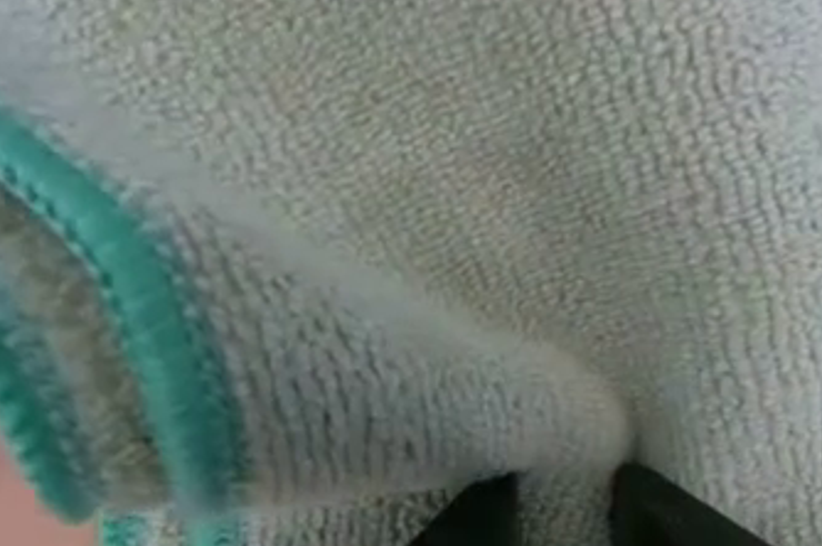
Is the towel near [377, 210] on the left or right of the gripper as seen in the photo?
I'd say left.
